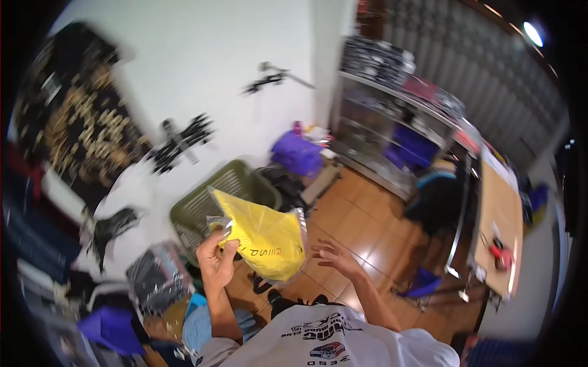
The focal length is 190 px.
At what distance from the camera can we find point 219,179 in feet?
3.694

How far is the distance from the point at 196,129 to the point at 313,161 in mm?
838

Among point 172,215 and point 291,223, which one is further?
point 172,215

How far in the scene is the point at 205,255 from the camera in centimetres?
27.1

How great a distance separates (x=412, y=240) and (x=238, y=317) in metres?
1.576

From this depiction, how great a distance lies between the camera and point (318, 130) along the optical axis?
1.568 m

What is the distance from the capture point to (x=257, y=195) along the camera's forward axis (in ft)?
3.949

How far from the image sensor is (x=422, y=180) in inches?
47.89

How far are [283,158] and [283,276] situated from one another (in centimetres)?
124.6

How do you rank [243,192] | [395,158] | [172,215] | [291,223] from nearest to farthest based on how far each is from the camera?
[291,223]
[172,215]
[243,192]
[395,158]

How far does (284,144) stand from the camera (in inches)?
58.91

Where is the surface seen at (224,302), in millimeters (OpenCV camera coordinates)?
(-137, 239, 324)

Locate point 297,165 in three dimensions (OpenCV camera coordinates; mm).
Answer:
(57, -178, 1498)

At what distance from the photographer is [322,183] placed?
5.223ft

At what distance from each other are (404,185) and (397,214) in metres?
0.292

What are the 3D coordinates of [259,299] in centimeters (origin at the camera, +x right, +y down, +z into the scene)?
(-25.0, 89.4, 130.1)

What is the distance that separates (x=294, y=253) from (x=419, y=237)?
1572 millimetres

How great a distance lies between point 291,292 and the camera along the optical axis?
4.678ft

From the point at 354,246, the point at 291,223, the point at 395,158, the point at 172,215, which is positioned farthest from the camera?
the point at 354,246

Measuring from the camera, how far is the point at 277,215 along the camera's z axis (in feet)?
1.604

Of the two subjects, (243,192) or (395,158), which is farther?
(395,158)

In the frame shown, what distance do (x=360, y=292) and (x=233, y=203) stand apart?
0.409 metres
